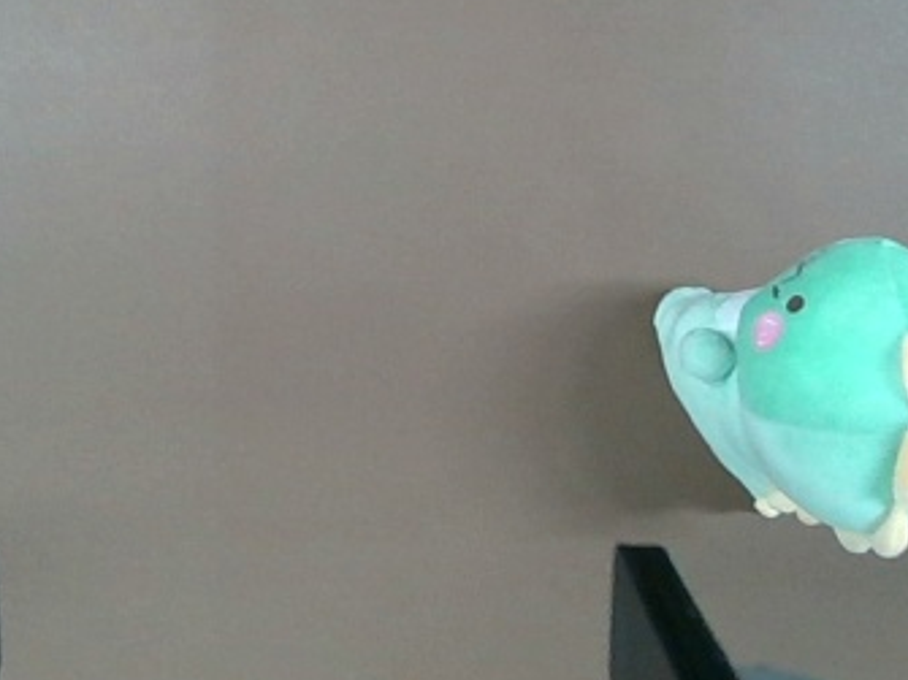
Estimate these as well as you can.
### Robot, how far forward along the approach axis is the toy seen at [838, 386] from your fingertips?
0.253 m

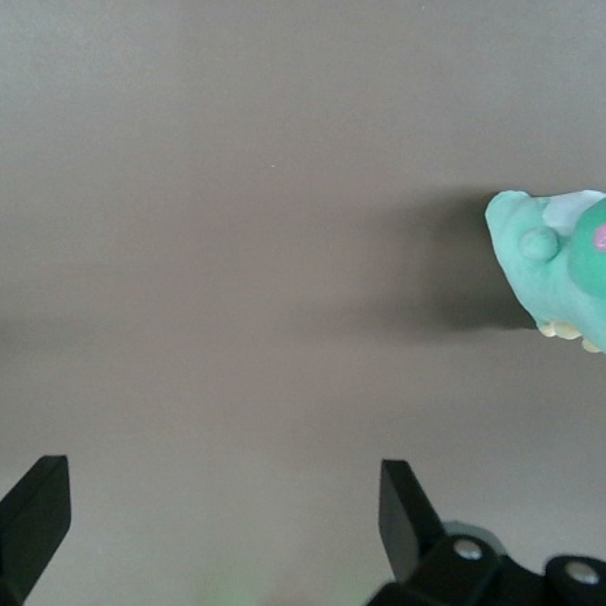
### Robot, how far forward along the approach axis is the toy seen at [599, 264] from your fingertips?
0.159 m

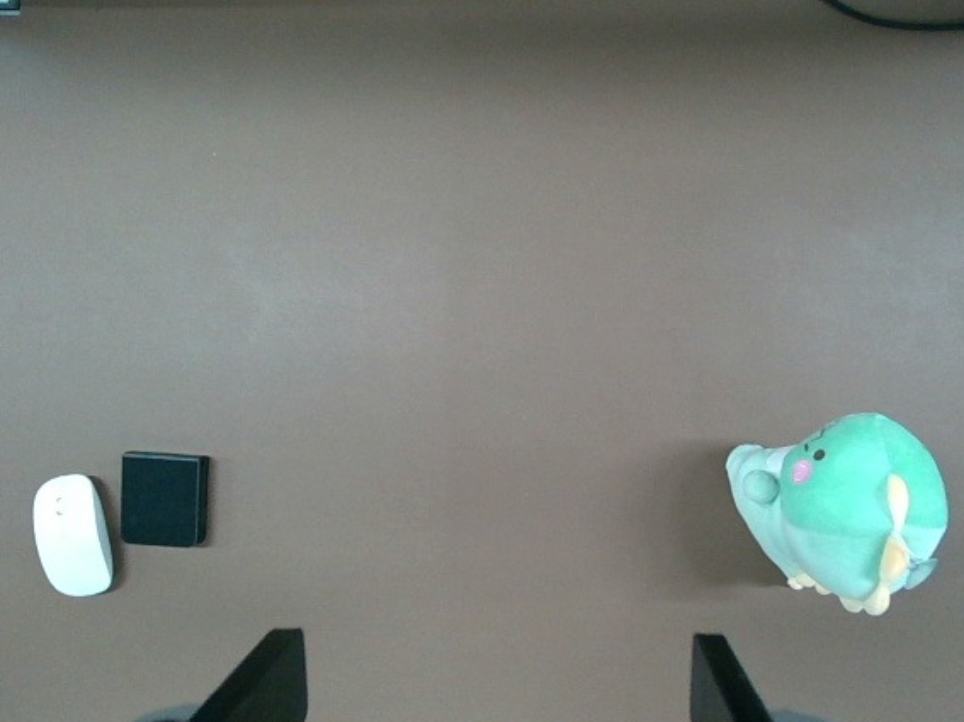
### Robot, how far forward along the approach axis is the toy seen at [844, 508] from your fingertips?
0.249 m

